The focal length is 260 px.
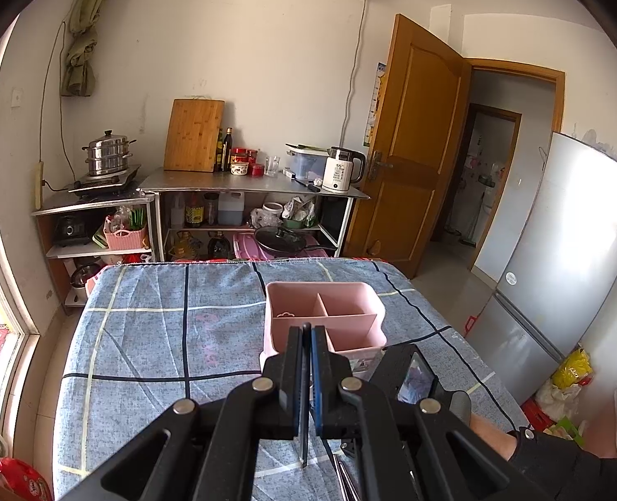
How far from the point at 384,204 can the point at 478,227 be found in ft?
9.502

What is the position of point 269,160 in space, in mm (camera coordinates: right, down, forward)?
(-232, -541, 1442)

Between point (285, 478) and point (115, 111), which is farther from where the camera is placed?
point (115, 111)

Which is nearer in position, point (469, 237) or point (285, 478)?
point (285, 478)

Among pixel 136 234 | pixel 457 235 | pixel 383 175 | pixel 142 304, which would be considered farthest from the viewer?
pixel 457 235

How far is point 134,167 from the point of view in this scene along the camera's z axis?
1.102 meters

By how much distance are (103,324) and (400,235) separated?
1.835 m

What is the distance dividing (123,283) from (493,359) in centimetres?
136.6

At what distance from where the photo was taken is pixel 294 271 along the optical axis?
60.4cm

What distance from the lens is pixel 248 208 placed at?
159.3 centimetres

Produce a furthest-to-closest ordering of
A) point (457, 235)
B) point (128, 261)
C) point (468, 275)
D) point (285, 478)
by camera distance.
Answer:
point (457, 235)
point (468, 275)
point (128, 261)
point (285, 478)

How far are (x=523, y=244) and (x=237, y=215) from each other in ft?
4.976

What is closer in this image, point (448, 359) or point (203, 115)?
point (448, 359)

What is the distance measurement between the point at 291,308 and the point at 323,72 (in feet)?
5.345

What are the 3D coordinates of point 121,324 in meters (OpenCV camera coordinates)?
(-0.329, 0.124, 0.346)

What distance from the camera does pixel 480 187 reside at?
324.2 cm

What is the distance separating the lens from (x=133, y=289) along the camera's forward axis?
1.412 feet

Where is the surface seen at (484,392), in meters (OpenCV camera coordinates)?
(0.338, 0.262, 0.340)

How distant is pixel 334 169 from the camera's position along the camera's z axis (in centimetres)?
128.2

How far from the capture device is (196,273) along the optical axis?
0.521 metres

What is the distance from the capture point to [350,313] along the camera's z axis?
370 mm

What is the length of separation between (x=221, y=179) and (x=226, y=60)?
77.7 cm

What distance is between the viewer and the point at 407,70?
3.877 feet
